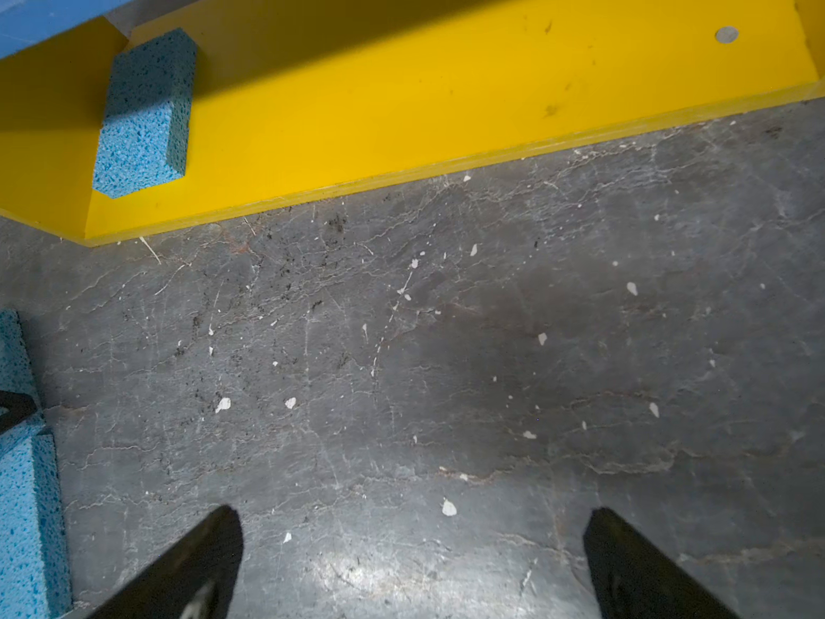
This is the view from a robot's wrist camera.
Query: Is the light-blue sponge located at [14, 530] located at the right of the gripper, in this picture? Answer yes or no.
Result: no
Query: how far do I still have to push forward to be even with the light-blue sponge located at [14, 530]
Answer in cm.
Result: 9.9 centimetres
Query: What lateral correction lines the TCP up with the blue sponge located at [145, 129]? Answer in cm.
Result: 21.1 centimetres left
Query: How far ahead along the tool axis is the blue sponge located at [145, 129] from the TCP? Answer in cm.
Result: 24.1 centimetres
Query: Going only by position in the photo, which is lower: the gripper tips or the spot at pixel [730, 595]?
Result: the spot at pixel [730, 595]
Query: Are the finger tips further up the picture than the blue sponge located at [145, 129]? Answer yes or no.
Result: no
